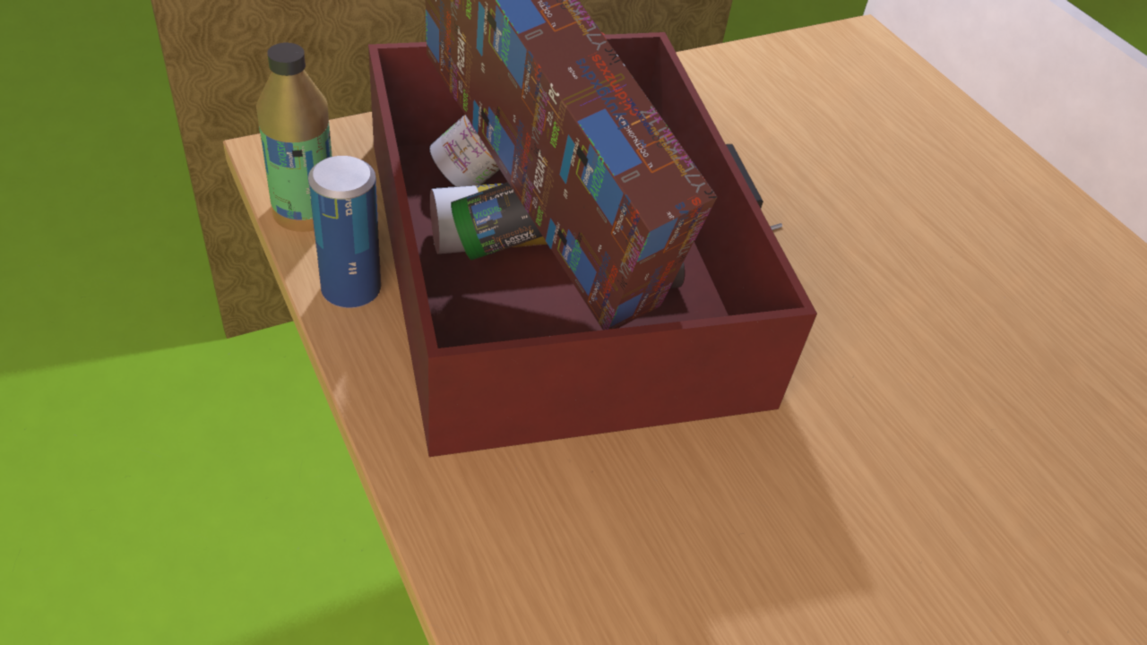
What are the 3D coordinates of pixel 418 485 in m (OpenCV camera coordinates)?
(-0.120, 0.126, 0.779)

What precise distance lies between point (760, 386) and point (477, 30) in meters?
0.362

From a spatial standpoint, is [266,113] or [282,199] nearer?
[266,113]

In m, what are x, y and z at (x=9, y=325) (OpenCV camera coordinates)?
(-0.913, 0.005, 1.639)

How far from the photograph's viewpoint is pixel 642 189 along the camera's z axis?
2.122 feet

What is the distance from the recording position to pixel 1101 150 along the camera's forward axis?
109.6 centimetres

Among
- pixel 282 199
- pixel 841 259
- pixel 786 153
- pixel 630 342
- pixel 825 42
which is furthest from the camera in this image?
pixel 825 42

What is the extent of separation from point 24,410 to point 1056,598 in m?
1.420

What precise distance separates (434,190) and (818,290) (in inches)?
14.86

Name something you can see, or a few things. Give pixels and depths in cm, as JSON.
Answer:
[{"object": "box", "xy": [574, 145], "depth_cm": 68.0}]

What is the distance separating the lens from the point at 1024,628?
749 mm

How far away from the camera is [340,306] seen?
0.891 metres

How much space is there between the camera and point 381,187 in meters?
1.008

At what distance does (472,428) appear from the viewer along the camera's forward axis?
784 mm

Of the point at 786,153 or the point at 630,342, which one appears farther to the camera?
the point at 786,153

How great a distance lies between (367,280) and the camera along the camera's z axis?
34.55 inches

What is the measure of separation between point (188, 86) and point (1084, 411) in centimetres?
111.5

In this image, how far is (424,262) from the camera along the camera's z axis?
3.088 ft
